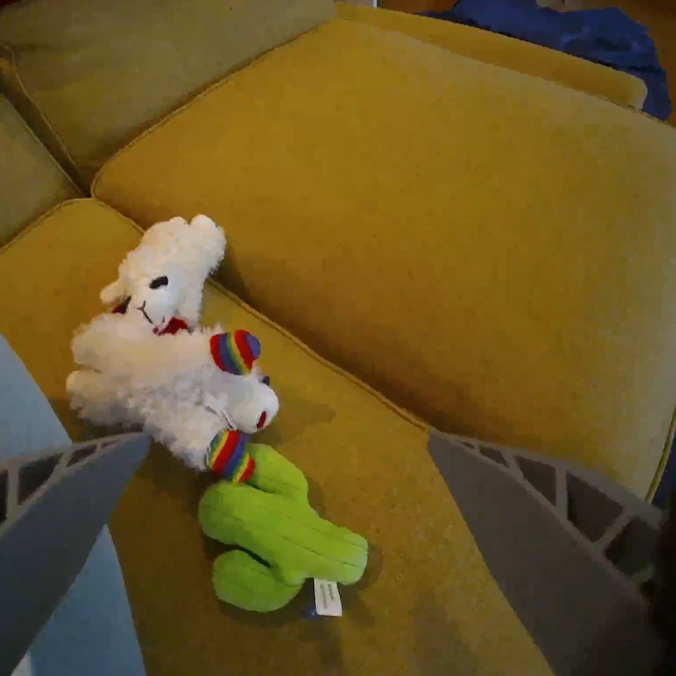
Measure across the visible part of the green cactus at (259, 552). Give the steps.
Actual size: about 7.7 cm
Opposite edges: (216, 594), (310, 506)
Size in the image = sqrt((310 - 216)^2 + (594 - 506)^2) = 129 px
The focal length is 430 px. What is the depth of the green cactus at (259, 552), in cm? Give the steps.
Depth = focal length * actual size / size in the image = 430 * 7.7 / 129 = 25.7 cm
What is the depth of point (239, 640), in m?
0.24
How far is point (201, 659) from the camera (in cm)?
23.4
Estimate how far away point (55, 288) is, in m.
0.41
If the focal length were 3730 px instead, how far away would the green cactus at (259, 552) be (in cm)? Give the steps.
Depth = focal length * actual size / size in the image = 3730 * 7.7 / 129 = 222.6 cm
